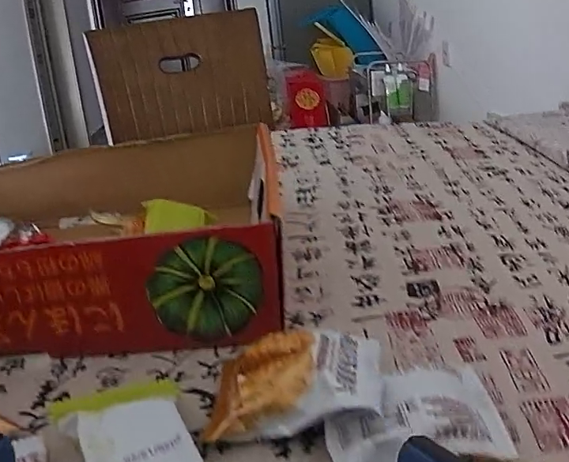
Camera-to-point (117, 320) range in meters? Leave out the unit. 0.30
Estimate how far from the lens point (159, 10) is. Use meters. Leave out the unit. 4.62
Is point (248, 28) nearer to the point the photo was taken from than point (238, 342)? no
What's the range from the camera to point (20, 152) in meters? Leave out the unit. 3.03
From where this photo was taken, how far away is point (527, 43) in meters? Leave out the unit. 1.32
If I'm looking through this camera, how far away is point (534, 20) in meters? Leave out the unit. 1.26
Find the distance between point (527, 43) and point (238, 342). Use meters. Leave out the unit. 1.31
